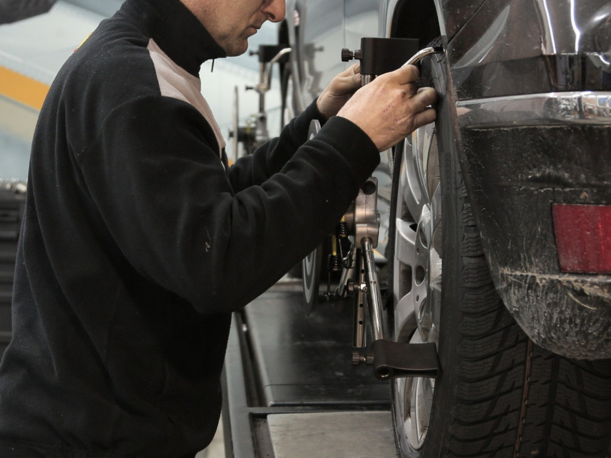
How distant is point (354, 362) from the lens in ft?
4.07

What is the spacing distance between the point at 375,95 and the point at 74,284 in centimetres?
51

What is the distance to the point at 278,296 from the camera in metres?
3.24

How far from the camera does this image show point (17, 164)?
6.70 metres

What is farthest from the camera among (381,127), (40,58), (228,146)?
(228,146)

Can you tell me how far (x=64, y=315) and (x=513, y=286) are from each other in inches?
25.6

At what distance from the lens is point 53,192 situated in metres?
1.07

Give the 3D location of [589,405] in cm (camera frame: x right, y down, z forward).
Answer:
(42, 26, 106)

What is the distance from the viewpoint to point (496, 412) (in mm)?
1040

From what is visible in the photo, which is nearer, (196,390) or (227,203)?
(227,203)

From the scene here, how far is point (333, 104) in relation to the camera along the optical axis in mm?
1486

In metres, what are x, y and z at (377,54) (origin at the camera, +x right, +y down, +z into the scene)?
(0.12, -0.29, 1.21)

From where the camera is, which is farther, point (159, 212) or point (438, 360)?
point (438, 360)

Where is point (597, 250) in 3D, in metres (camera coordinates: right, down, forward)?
(0.34, 0.02, 0.82)

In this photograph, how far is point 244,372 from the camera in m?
2.29

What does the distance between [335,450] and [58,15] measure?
5.96 metres

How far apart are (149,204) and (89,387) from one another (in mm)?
348

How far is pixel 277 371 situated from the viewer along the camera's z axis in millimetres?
2238

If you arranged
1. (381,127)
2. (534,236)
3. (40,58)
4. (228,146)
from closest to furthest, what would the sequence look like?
(534,236), (381,127), (40,58), (228,146)

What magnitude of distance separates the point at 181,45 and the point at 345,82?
43 cm

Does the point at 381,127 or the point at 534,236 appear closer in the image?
the point at 534,236

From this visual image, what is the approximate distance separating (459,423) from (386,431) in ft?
2.51

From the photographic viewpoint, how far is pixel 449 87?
1.00 meters
